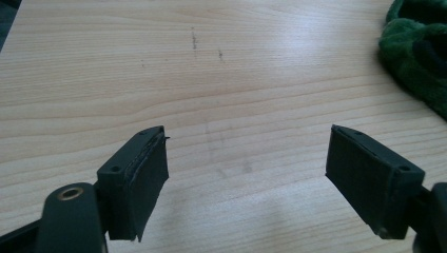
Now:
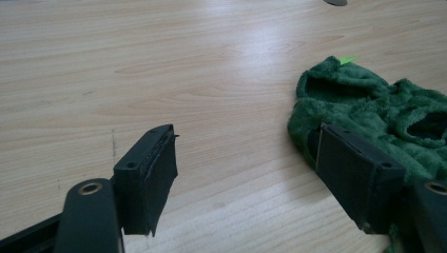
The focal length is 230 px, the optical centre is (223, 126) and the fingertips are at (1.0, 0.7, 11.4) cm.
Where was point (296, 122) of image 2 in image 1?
[393, 37]
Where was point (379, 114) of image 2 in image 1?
out of view
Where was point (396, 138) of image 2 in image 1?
out of view
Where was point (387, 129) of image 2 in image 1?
out of view
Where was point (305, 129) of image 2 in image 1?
[405, 41]
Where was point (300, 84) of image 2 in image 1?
[394, 9]
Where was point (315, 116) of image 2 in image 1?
[420, 28]
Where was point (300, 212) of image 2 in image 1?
[390, 126]
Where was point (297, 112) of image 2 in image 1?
[392, 29]
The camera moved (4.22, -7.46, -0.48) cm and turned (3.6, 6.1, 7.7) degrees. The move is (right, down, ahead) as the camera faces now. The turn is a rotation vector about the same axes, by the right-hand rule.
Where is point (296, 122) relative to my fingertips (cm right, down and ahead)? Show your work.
Same point in image 1: (393, 37)
Lens distortion: small
With the camera's turn undone = (393, 37) rotated by (-3.6, -6.1, -7.7) degrees = (343, 40)
Parallax in y = 40 - 122 = -82 px
Pixels from centre = 40 - 126 = -86 px
Depth = (focal length · move down - pixels from centre · move ahead) / parallax = (230 · (-7.46) - (-86) · (-0.48)) / (-82) = (-1715.8 - 41.28) / (-82) = -1757.08 / (-82) = 21.4 cm
Right of the camera = (x - centre x) · depth / focal length = (296 - 223) · 21.4 / 230 = 6.8 cm
Down from the camera = (y - centre y) · depth / focal length = (122 - 126) · 21.4 / 230 = -0.4 cm
Offset = (right, down, depth) - fingertips = (6.8, -0.4, 21.4) - (1.0, 0.7, 11.4) = (5.8, -1.1, 10.0) cm
If I closed now, would that point be between the fingertips? no
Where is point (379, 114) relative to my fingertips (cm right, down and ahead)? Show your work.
Same point in image 1: out of view, so can't triangulate
Estimated depth ≈ 23.2 cm
Right of the camera ≈ 15.9 cm
Down from the camera ≈ -1.3 cm
Offset = (right, down, depth) - fingertips = (15.9, -1.3, 23.2) - (1.0, 0.7, 11.4) = (14.9, -2.0, 11.8) cm
If I closed now, would that point be between the fingertips? no
